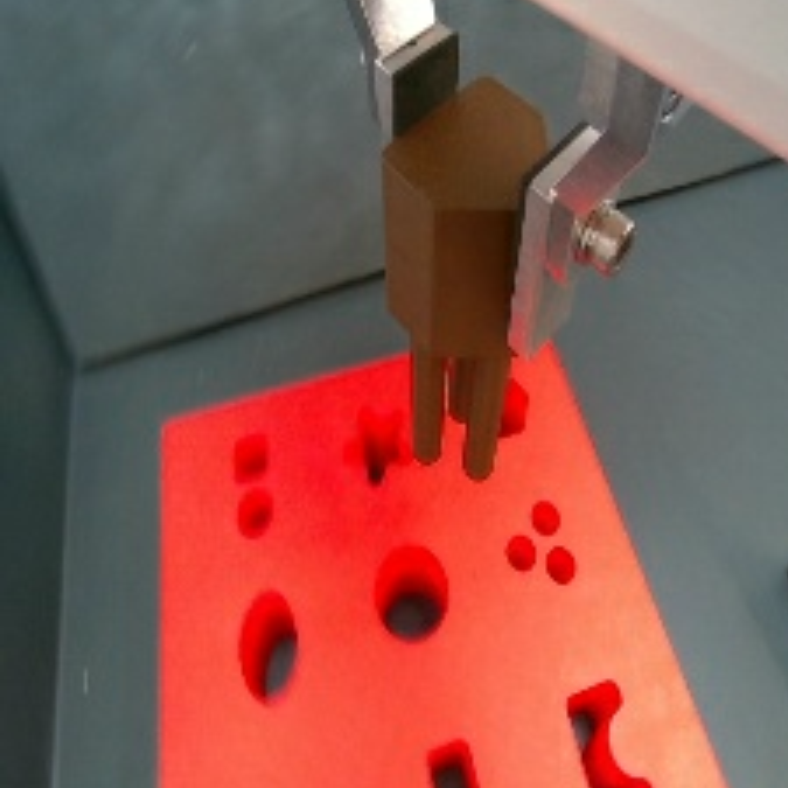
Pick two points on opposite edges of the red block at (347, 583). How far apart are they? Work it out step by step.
Actual size ≈ 23.4 cm
Opposite edges: (162, 583), (642, 583)
Size in the image = 642 - 162 = 480 px
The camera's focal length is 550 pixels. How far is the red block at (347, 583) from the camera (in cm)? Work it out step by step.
Depth = focal length * actual size / size in the image = 550 * 23.4 / 480 = 26.8 cm
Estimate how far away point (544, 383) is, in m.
0.32
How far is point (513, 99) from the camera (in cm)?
14.4
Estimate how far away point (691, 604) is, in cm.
31.5
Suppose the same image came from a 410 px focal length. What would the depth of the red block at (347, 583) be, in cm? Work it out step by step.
Depth = focal length * actual size / size in the image = 410 * 23.4 / 480 = 20.0 cm
